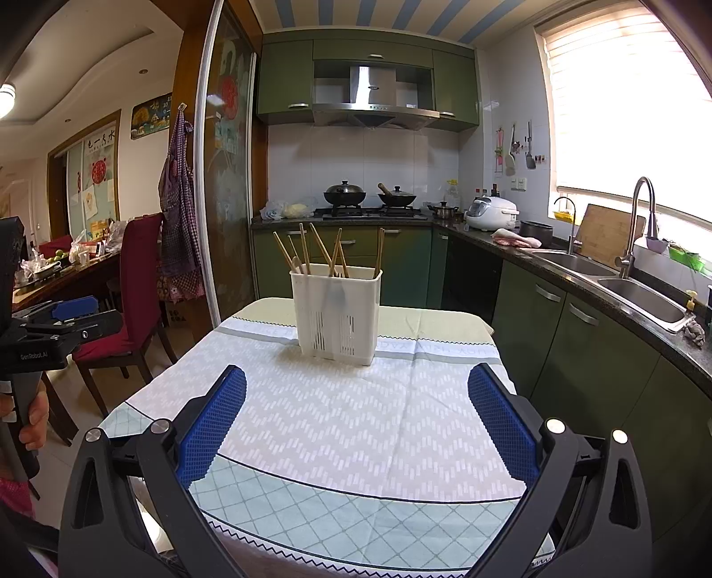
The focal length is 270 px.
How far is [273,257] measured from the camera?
73.95 inches

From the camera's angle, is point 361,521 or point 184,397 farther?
point 184,397

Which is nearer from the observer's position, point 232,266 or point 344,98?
point 232,266

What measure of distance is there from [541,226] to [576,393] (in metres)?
0.881

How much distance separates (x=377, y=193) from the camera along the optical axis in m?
2.270

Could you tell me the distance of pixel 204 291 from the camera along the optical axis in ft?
4.393

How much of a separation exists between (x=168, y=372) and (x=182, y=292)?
1.095 metres

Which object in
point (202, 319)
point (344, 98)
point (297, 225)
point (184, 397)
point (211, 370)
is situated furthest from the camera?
point (344, 98)

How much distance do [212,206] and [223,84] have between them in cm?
73.7

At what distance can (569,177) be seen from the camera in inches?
43.90

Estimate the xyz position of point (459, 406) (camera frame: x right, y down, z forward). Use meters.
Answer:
(0.154, 0.166, 0.358)

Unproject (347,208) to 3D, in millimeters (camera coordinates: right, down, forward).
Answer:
(-51, -653, 2029)

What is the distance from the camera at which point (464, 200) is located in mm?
2183

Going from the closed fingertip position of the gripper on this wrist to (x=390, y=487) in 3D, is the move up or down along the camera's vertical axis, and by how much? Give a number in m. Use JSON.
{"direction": "down", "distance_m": 0.176}

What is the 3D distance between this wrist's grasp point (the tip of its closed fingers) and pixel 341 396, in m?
0.287

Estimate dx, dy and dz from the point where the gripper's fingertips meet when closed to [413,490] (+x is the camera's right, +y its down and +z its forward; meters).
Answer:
(0.064, 0.178, 0.109)

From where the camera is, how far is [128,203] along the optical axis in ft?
6.746

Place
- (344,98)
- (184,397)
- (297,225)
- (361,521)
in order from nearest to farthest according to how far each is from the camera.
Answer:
1. (361,521)
2. (184,397)
3. (297,225)
4. (344,98)

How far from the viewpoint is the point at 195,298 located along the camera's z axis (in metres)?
1.335

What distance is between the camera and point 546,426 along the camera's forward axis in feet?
0.201

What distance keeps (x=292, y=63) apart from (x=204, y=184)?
1.311 metres

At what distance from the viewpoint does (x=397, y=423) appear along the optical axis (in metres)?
0.337

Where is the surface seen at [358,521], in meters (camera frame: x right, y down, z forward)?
(0.004, 0.228, 0.205)

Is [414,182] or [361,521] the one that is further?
[414,182]

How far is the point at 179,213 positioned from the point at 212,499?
134.0 cm

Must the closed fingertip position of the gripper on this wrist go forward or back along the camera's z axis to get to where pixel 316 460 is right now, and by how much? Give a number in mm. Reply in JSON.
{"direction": "forward", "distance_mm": 151}

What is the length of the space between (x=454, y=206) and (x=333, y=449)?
7.827 ft
